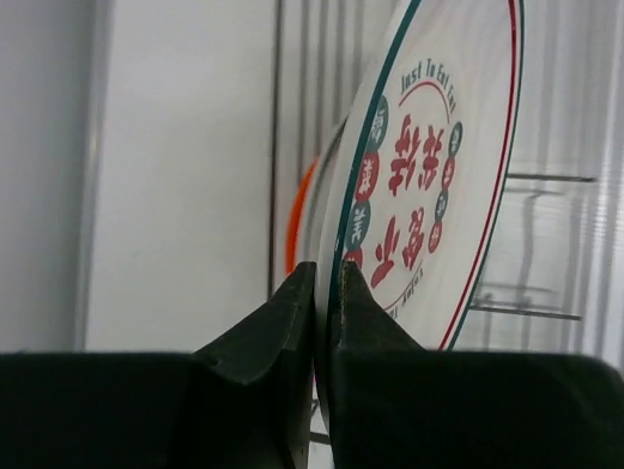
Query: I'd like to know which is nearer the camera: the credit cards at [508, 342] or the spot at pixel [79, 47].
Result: no credit cards visible
Query: Need the closer of the spot at pixel [145, 5] and the spot at pixel [373, 311] to the camera.
Result: spot at pixel [373, 311]
